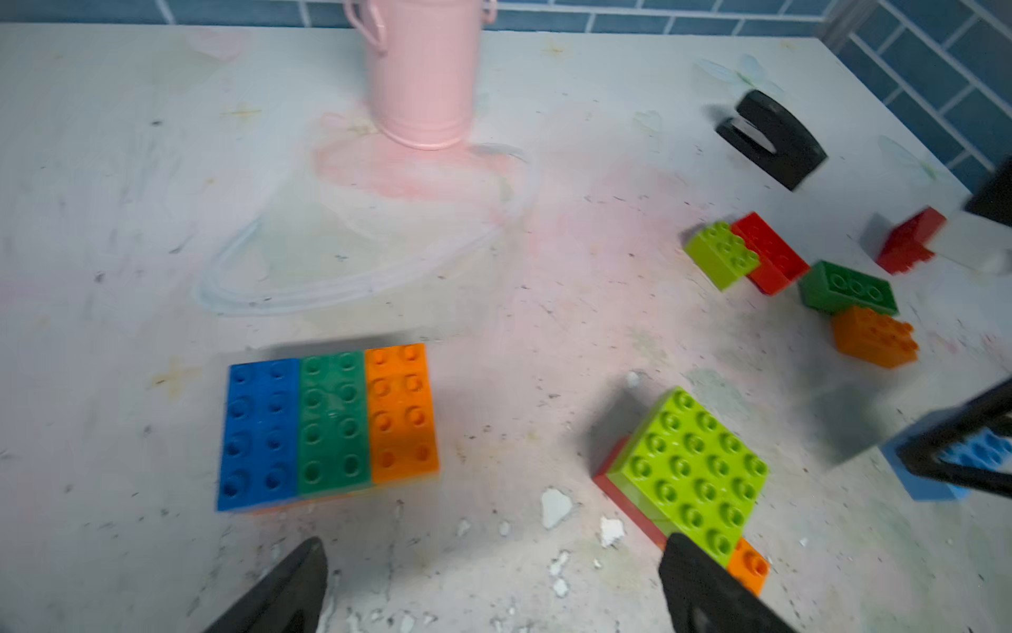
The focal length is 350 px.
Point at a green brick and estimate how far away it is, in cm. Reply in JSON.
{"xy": [687, 471], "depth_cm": 18.7}
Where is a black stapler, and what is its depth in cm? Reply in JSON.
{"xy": [799, 154], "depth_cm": 34.9}
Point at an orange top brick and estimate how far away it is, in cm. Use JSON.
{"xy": [402, 425], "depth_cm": 17.5}
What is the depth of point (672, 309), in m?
0.280
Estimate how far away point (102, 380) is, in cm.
19.9
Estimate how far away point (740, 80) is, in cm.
44.4
